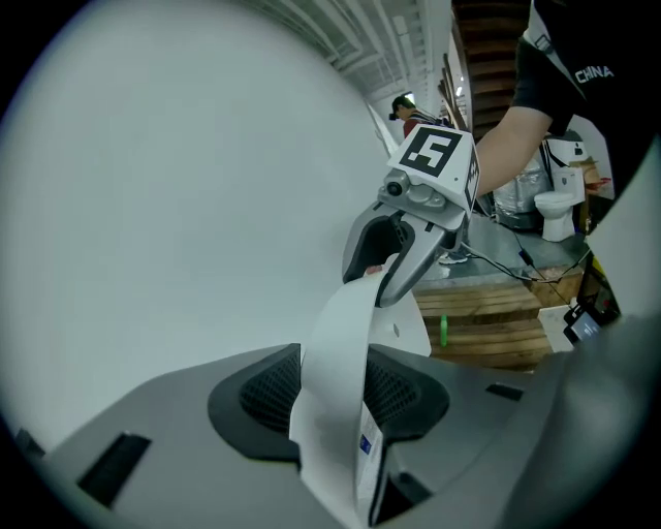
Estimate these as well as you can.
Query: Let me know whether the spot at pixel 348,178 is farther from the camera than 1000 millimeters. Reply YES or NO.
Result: NO
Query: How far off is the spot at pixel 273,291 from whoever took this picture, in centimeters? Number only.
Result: 29.5
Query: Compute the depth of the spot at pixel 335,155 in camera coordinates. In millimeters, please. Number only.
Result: 559
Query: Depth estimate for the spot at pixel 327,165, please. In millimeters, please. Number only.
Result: 503
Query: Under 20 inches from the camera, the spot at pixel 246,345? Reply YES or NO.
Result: YES
